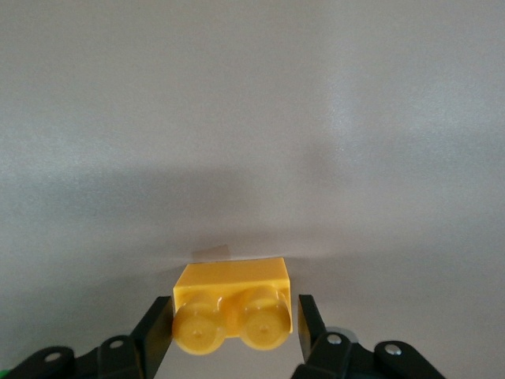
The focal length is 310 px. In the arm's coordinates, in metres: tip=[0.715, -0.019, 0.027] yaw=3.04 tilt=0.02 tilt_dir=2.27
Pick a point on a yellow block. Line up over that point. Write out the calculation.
Yellow block: pixel (226, 299)
Going straight down, the gripper lands at: (235, 308)
Offset right in the image: about -0.005 m
Offset up in the image: about 0.007 m
Image right, in the arm's axes = (cos(yaw), sin(yaw)) = (cos(3.04), sin(3.04)) = (-0.995, 0.101)
Image up, in the arm's axes = (-sin(yaw), cos(yaw)) = (-0.101, -0.995)
Move = offset right * image right + offset up * image up = -0.005 * (-0.995, 0.101) + 0.007 * (-0.101, -0.995) = (0.004, -0.007) m
Target = tip + move = (0.715, -0.019) + (0.004, -0.007) = (0.719, -0.026) m
Distance to move = sqrt(0.004^2 + (-0.007)^2) = 0.008 m
Lined up before moving (within 0.02 m)? 0.008 < 0.02, so yes
